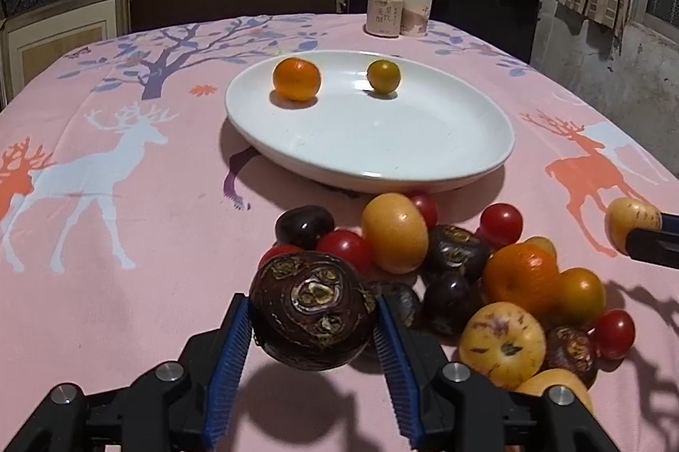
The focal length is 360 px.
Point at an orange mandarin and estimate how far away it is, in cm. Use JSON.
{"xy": [295, 79], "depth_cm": 32.1}
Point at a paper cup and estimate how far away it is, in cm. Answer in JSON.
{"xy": [417, 14], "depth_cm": 59.8}
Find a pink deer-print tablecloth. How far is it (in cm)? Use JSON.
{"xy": [80, 273], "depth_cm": 18.5}
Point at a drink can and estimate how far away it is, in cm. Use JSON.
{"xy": [383, 10], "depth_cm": 57.7}
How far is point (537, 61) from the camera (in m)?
1.53
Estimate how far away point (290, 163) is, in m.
0.23
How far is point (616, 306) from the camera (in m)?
0.18
